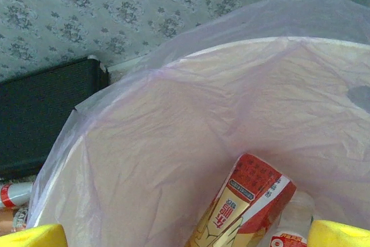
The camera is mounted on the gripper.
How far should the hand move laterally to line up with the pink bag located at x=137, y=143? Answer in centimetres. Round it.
4 centimetres to the left
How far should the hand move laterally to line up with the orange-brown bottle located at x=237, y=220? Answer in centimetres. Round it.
6 centimetres to the right
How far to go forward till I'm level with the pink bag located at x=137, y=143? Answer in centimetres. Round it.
around 11 centimetres
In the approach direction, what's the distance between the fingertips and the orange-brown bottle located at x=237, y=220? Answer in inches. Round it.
around 6 inches
